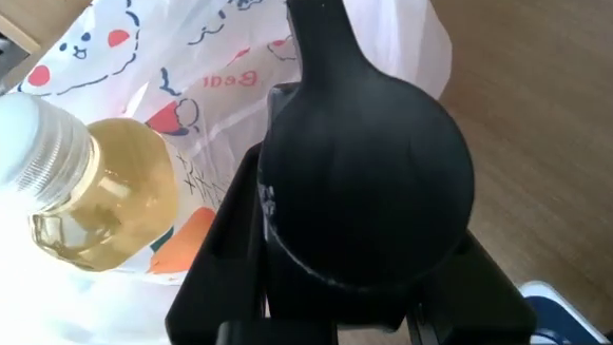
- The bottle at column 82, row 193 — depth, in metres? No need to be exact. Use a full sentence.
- The depth of the bottle at column 82, row 193 is 0.13 m.
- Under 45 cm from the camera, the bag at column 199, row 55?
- yep
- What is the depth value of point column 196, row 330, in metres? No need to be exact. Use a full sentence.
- The range from the camera to point column 196, row 330 is 0.07 m.
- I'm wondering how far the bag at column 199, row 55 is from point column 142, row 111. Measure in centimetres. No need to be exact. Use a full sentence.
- The direct distance between point column 142, row 111 and the bag at column 199, row 55 works out to 7 cm.
